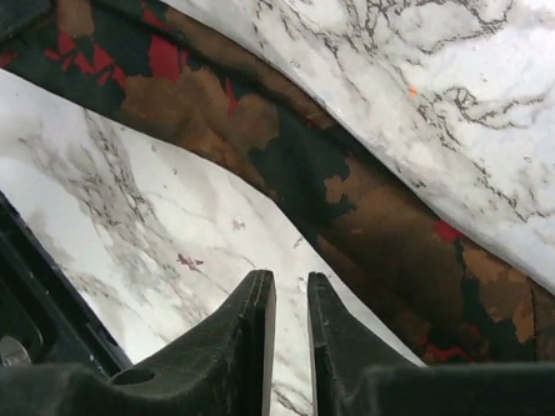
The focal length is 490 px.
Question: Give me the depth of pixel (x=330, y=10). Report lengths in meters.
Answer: 0.159 meters

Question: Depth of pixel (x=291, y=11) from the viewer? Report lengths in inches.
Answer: 6.6 inches

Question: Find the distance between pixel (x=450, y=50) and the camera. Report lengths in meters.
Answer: 0.142 meters

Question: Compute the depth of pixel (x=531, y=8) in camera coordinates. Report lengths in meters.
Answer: 0.129 meters

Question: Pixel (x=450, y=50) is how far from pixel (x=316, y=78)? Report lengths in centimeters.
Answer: 4.5 centimeters

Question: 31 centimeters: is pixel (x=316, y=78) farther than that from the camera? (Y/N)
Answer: N

